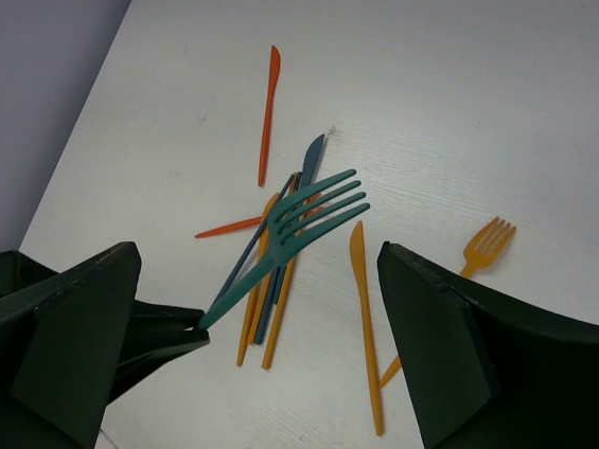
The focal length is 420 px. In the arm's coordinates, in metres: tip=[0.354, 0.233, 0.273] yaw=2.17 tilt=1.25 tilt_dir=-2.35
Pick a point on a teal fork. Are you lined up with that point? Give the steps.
Teal fork: pixel (288, 239)
Spot straight below the gripper: (279, 259)
Error right in the image ~ 0.005 m
Error up in the image ~ 0.007 m
Image right, in the arm's axes = (cos(yaw), sin(yaw)) = (cos(2.17), sin(2.17)) = (-0.564, 0.826)
Image up, in the arm's axes = (-sin(yaw), cos(yaw)) = (-0.826, -0.564)
Move = error right * image right + error up * image up = 0.005 * (-0.564, 0.826) + 0.007 * (-0.826, -0.564) = (-0.009, 0.000) m
New position = tip + move = (0.354, 0.233) + (-0.009, 0.000) = (0.345, 0.233) m
Distance to move = sqrt((-0.009)**2 + 0.000**2) = 0.009 m
Lined up (within 0.02 m)? 0.009 < 0.02, so yes
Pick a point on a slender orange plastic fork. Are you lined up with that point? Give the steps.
Slender orange plastic fork: pixel (487, 245)
Spot straight below the gripper: (279, 259)
Error right in the image ~ 0.067 m
Error up in the image ~ 0.044 m
Image right, in the arm's axes = (cos(yaw), sin(yaw)) = (cos(2.17), sin(2.17)) = (-0.564, 0.826)
Image up, in the arm's axes = (-sin(yaw), cos(yaw)) = (-0.826, -0.564)
Move = error right * image right + error up * image up = 0.067 * (-0.564, 0.826) + 0.044 * (-0.826, -0.564) = (-0.074, 0.031) m
New position = tip + move = (0.354, 0.233) + (-0.074, 0.031) = (0.280, 0.264) m
Distance to move = sqrt((-0.074)**2 + 0.031**2) = 0.080 m
Lined up (within 0.02 m)? 0.080 >= 0.02, so no
